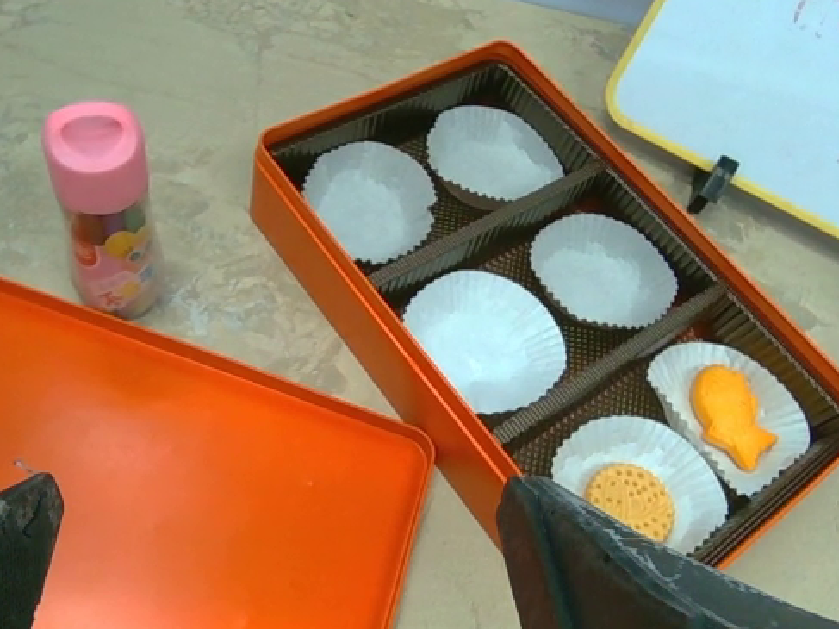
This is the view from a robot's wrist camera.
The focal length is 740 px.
For the pink-capped bottle to be centred across the width of the image, it must move to the right.
The orange cookie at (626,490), when compared with the white paper cup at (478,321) in the photo, sits on the right.
If the robot picked up the orange box at (722,312), it would carry it to the white paper cup by moving it to the left in the frame.
Along the image's vertical axis, the orange cookie is displaced from the white paper cup in this direction: down.
The orange cookie is the target; the vertical direction the orange box at (722,312) needs to travel in the image is down.
